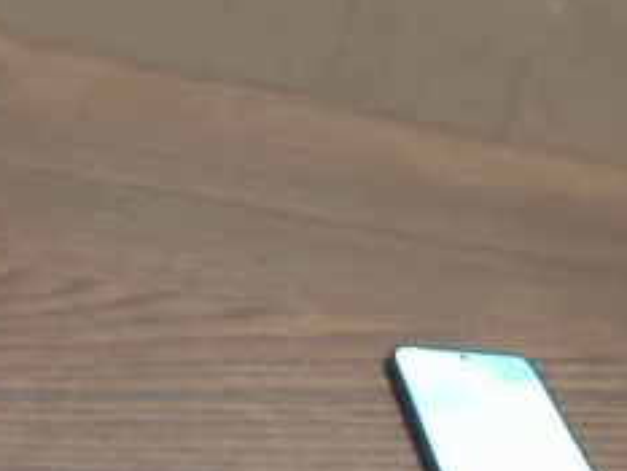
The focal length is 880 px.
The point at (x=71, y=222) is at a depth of 42.5 centimetres.
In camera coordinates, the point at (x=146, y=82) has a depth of 58.0 centimetres.
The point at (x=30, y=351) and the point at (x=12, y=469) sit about 6.0 centimetres from each other.
